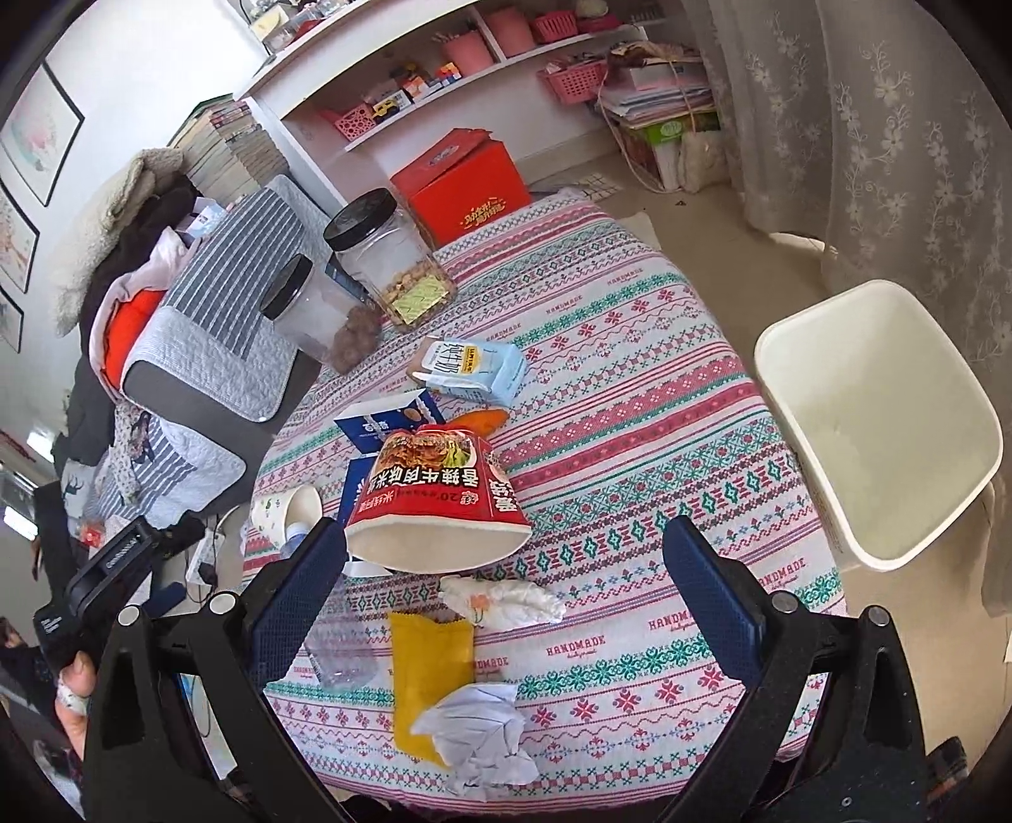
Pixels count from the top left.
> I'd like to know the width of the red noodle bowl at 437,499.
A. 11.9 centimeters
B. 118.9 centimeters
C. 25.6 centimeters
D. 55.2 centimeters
A. 11.9 centimeters
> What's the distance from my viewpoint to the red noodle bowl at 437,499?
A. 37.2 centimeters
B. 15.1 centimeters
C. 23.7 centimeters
C. 23.7 centimeters
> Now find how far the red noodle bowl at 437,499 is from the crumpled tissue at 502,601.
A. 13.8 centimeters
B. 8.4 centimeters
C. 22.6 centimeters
B. 8.4 centimeters
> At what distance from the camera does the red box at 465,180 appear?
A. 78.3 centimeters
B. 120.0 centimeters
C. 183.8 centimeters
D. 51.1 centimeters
A. 78.3 centimeters
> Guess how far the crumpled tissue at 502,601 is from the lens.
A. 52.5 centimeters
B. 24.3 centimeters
B. 24.3 centimeters
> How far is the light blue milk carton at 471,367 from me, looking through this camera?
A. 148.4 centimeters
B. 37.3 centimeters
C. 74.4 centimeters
B. 37.3 centimeters
